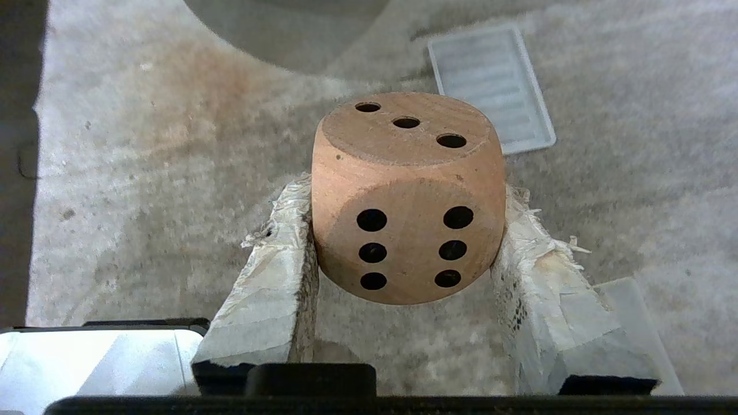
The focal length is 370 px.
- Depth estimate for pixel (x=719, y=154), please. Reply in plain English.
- I'd estimate 0.645m.
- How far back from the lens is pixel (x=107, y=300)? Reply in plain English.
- Roughly 0.665m.
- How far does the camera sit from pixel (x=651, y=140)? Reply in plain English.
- Pixel (x=651, y=140) sits about 0.661m away.
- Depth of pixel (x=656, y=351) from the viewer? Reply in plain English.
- Close to 0.528m.
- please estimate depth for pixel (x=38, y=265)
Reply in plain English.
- 0.693m.
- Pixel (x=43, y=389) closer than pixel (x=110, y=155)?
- Yes.
